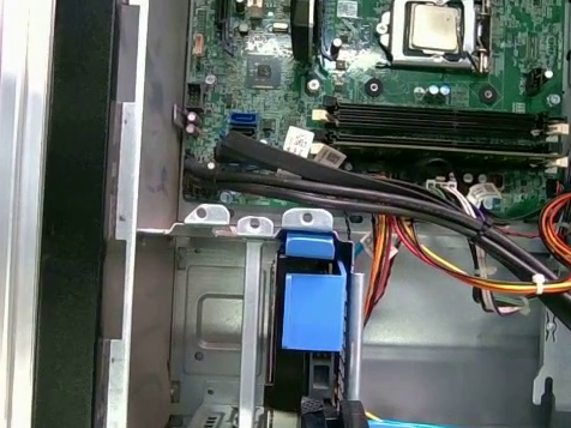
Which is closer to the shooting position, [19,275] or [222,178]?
[222,178]

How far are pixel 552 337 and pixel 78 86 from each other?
26.0 cm

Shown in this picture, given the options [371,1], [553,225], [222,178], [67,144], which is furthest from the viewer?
[371,1]

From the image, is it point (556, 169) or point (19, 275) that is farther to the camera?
point (19, 275)

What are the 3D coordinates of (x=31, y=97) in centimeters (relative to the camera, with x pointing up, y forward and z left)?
(7.9, 33.0, 17.2)

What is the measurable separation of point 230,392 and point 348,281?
176 millimetres

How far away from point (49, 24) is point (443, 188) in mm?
284

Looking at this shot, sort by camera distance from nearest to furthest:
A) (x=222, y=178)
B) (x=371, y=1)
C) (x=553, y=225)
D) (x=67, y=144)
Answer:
(x=67, y=144), (x=222, y=178), (x=553, y=225), (x=371, y=1)

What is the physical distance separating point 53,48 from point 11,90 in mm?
217

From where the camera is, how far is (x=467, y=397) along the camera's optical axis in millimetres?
308

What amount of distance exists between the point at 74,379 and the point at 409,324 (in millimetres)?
225

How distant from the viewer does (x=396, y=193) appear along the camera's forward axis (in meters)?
0.239

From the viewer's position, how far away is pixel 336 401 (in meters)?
0.163

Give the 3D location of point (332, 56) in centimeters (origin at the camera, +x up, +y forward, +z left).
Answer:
(10.1, 30.8, -3.1)

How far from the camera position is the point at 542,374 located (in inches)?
9.93

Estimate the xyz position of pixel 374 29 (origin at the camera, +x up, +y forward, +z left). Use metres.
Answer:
(0.120, 0.309, -0.058)

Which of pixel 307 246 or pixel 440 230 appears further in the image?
pixel 440 230

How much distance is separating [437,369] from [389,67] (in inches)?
7.96

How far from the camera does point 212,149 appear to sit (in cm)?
30.6

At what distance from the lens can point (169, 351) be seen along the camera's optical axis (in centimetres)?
30.5

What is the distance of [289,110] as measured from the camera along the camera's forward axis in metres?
0.307

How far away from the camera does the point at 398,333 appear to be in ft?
1.022

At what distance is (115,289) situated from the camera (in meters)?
0.151
